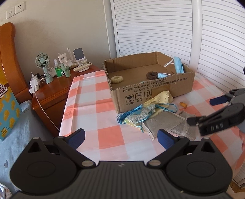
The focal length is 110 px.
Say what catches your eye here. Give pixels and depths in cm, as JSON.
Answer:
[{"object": "checked cloth", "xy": [92, 95], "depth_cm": 37.7}]

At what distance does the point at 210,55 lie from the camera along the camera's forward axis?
37.2 centimetres

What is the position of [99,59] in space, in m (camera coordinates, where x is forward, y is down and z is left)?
(1.033, -0.412, 0.216)

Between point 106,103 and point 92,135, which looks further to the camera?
point 106,103

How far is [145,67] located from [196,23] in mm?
345

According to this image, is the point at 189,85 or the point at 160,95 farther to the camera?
the point at 189,85

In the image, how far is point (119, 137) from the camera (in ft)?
0.80

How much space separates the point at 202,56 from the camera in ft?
1.36

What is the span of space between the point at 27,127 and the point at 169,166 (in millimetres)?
588

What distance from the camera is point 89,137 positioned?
0.25m

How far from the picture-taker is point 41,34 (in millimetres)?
598

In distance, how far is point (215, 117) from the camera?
131 millimetres

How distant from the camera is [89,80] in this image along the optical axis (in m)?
0.47

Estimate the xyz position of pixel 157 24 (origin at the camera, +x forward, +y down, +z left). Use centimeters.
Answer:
(55.7, -48.1, -22.1)

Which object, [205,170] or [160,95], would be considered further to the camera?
[160,95]

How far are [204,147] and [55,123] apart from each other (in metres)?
0.71

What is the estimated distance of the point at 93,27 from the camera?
825 mm

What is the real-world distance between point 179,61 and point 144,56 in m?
0.19
